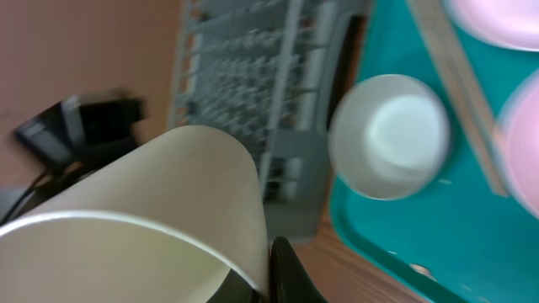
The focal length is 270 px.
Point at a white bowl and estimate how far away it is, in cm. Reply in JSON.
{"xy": [390, 123], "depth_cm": 30.3}
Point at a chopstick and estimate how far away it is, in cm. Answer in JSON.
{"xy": [444, 46], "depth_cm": 26.2}
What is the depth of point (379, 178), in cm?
30.1
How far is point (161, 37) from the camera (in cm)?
81.7
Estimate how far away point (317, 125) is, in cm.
35.0
